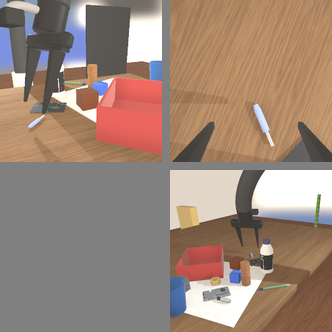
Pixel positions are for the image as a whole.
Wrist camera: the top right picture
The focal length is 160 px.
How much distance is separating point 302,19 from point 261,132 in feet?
0.479

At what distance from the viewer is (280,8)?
0.201 metres

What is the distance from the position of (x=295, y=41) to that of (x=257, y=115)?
100 mm

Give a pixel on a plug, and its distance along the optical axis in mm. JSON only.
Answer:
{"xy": [262, 122], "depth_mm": 182}

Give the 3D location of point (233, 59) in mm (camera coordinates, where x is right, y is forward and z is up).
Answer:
(-22, 198, 26)

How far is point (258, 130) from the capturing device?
0.620ft

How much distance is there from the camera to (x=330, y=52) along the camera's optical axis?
193mm

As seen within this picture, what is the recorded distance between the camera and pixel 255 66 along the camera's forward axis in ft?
0.644

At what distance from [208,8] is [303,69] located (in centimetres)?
14.0

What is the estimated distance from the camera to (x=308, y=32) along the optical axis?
0.197 m

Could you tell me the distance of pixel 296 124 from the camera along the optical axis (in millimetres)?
187

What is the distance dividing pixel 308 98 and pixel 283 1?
0.123 meters

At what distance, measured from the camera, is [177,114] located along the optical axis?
0.196 m

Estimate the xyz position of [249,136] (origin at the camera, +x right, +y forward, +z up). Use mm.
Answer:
(-2, 189, -64)

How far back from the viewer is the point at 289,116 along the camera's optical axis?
18.9 cm
